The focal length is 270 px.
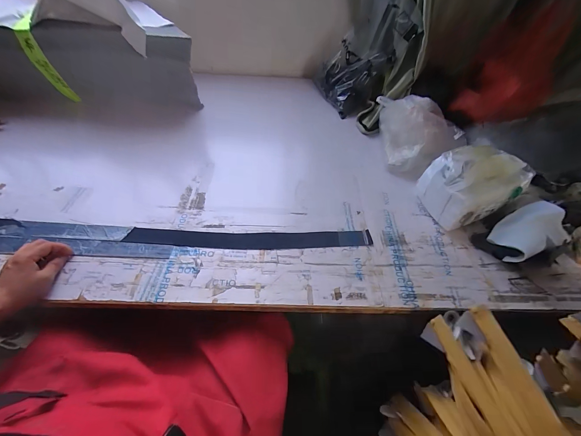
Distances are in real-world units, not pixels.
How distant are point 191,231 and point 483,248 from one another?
0.60 metres

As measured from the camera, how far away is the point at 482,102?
0.75m

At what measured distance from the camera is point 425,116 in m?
0.67

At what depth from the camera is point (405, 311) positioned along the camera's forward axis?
489mm

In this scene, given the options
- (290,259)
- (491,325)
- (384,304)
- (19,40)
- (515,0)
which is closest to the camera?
(491,325)

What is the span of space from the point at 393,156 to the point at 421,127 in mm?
96

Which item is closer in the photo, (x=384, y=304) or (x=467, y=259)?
(x=384, y=304)

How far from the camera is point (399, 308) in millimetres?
488

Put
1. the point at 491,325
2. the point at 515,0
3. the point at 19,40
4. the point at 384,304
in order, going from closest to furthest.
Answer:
the point at 491,325, the point at 384,304, the point at 19,40, the point at 515,0

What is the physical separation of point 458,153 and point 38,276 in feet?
2.71

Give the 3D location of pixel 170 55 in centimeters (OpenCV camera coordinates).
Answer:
(-30.6, -41.5, 70.2)

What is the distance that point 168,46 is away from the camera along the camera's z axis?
0.69 metres

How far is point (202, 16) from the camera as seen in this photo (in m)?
1.00

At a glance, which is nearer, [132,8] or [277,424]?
[277,424]

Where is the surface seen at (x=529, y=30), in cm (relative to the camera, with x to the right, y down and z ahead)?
(59.2, -46.4, 68.0)

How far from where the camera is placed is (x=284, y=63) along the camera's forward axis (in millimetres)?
1278

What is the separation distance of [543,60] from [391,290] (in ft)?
2.23

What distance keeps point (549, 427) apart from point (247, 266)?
462 mm

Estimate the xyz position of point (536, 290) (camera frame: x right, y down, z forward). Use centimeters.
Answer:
(46.0, 13.6, 51.3)

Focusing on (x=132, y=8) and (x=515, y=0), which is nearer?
(x=132, y=8)

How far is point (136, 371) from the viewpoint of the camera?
394 millimetres

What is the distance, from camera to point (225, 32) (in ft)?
3.52

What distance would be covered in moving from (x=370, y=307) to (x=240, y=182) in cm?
68.3
